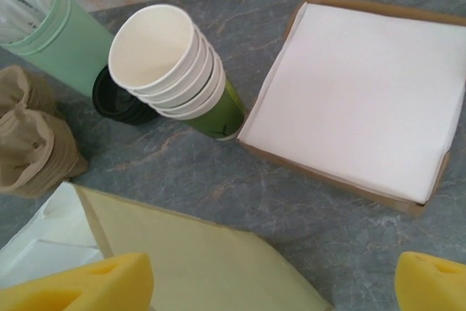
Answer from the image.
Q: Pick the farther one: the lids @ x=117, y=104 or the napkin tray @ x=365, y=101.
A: The lids.
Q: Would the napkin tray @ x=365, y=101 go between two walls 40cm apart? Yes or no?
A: Yes.
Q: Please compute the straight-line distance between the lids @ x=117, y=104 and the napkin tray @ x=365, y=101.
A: 0.343m.
